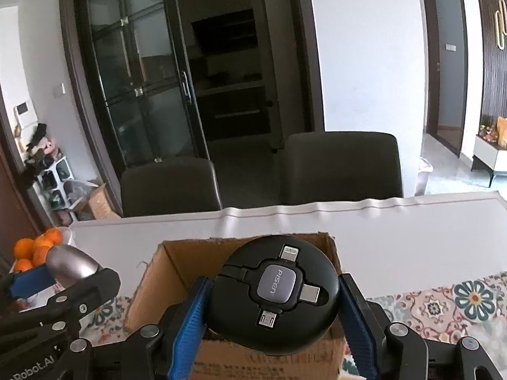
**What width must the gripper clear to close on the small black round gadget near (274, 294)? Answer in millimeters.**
About 50 mm, judging by the image.

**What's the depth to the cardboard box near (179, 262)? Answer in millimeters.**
That's 357 mm.

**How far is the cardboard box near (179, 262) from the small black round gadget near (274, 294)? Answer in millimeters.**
299 mm or so.

